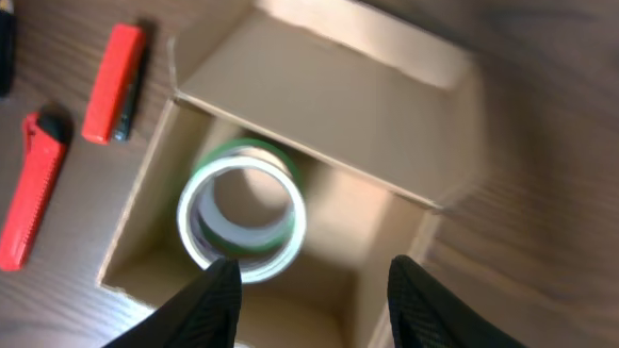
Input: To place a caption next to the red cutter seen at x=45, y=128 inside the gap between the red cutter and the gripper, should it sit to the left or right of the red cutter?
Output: right
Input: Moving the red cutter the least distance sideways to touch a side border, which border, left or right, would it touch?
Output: left
